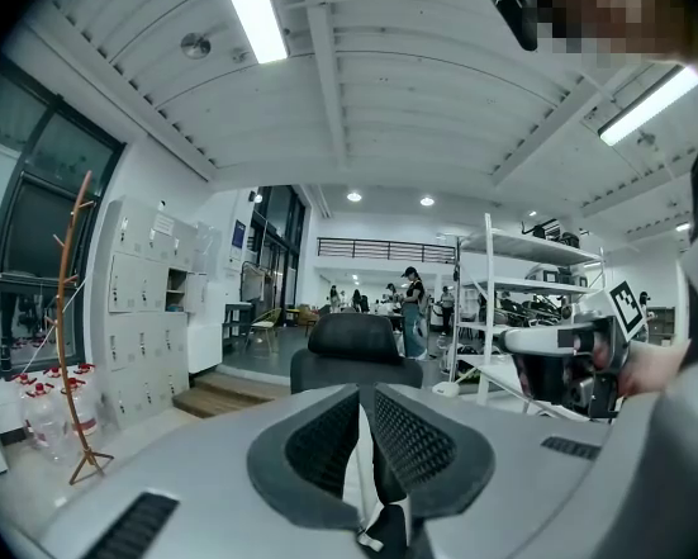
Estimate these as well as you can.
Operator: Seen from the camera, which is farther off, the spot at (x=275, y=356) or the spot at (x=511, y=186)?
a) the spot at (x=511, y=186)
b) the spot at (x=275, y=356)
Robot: b) the spot at (x=275, y=356)
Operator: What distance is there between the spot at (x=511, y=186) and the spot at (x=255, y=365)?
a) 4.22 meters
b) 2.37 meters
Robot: a) 4.22 meters
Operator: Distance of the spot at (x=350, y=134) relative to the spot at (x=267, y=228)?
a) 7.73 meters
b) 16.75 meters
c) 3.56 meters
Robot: c) 3.56 meters
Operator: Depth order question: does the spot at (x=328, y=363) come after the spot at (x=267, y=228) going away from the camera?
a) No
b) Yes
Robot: a) No
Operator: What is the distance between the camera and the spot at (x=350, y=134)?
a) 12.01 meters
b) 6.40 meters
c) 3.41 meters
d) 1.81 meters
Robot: d) 1.81 meters
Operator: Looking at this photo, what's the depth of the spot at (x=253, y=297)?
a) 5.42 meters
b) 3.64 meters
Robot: b) 3.64 meters
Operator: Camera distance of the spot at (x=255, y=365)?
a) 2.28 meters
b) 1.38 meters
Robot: a) 2.28 meters
